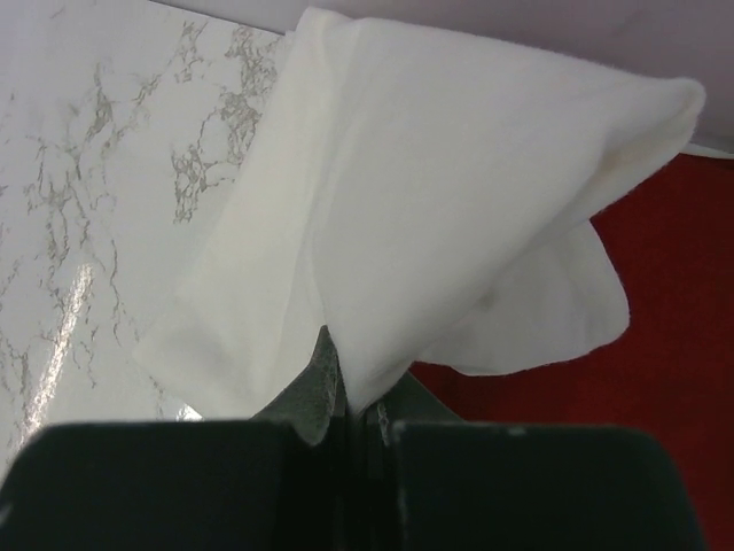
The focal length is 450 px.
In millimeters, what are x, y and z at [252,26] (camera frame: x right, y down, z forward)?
(-75, -166, 296)

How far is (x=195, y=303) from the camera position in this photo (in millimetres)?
270

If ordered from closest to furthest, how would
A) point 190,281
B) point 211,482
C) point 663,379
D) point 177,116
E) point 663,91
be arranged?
point 211,482 < point 663,91 < point 663,379 < point 190,281 < point 177,116

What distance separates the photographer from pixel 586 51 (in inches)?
8.28

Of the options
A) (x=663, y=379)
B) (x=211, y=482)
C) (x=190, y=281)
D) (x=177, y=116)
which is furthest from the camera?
(x=177, y=116)

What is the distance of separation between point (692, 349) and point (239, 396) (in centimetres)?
24.2

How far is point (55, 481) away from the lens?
0.103 feet

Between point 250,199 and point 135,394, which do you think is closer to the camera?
point 250,199

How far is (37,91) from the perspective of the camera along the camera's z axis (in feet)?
1.022

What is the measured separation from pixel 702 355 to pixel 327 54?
9.77 inches

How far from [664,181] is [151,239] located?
307 millimetres

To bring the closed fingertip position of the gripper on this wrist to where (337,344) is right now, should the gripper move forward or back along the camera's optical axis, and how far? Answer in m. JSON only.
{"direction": "back", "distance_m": 0.034}

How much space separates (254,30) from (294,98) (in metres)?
0.092

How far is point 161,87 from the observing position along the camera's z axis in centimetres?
30.1

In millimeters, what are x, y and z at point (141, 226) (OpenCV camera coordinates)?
(-149, -33, 297)

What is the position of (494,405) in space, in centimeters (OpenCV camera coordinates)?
(7.0, 7.0, 24.1)

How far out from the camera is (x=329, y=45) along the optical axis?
0.741 ft

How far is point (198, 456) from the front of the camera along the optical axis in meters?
0.032

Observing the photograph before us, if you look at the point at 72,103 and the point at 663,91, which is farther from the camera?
the point at 72,103

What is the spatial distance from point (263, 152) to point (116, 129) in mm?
126

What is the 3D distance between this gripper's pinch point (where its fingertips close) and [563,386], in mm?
143

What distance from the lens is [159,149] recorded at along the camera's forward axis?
299 mm

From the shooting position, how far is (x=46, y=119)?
12.19 inches

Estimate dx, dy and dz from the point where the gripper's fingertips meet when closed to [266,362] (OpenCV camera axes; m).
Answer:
(-0.051, 0.025, 0.092)

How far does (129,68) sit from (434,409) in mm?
329

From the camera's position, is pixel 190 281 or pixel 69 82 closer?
pixel 190 281

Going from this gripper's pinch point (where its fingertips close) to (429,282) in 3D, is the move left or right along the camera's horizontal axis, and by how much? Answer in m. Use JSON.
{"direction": "right", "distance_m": 0.018}
